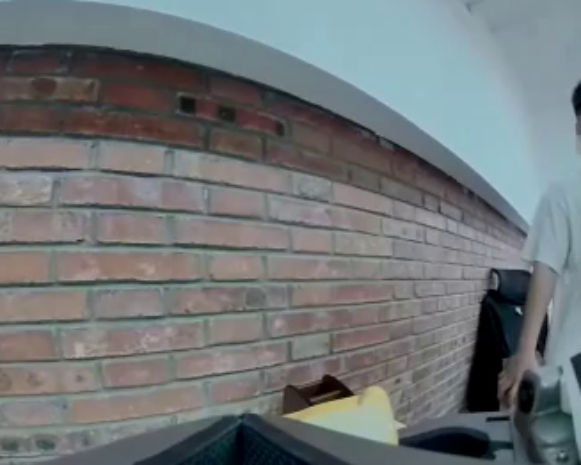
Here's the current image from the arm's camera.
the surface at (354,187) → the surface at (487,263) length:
106.3 cm.
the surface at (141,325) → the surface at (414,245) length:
76.9 cm.
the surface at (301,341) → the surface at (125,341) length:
34.5 cm.
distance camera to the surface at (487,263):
125.6 cm.
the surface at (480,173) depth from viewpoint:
86.1 cm.
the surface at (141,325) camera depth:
35.2 cm.
